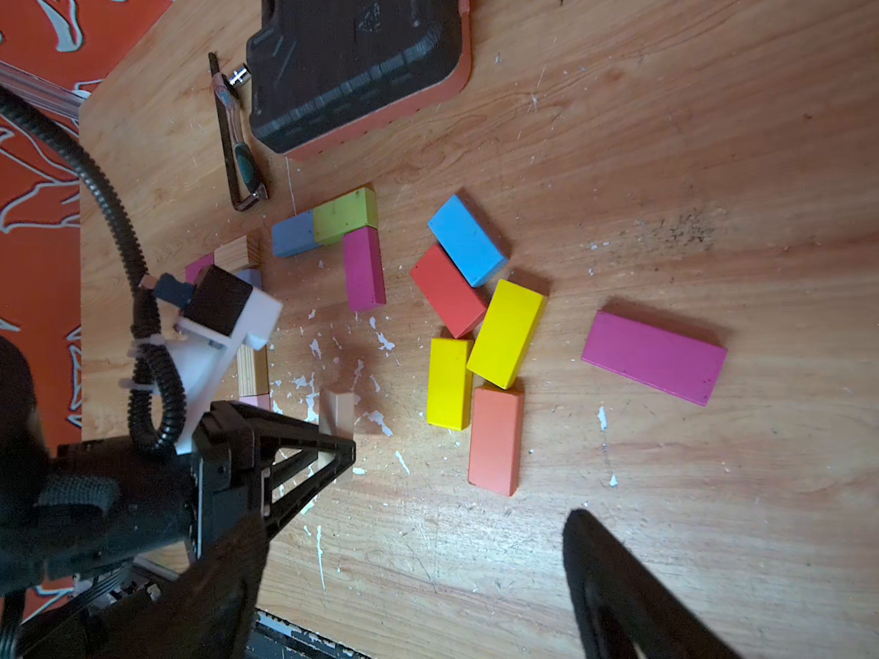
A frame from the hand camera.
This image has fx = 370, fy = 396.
lateral and vertical gripper move to the green block seen at (344,215) = 2.5 inches to the left, 0.9 inches up
planar end effector move to the grey-blue = 4.7 inches to the left, 0.1 inches up
the flat magenta block seen at (652,356) offset left or right of the gripper = 4.9 inches to the right
remaining fingertip advance to the green block seen at (344,215) = 10.0 inches
Euclidean distance to the orange block seen at (496,436) from fingertips = 6.0 inches
